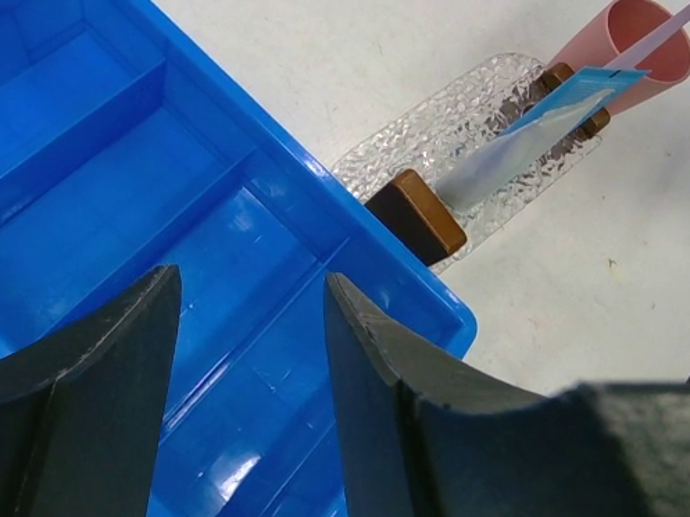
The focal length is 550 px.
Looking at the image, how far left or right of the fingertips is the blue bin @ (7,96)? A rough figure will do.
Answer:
left 18cm
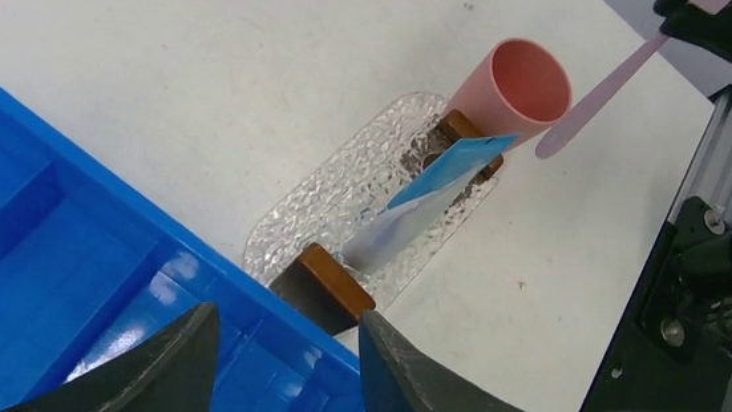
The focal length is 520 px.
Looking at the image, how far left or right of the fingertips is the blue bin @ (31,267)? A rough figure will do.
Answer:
left 18cm
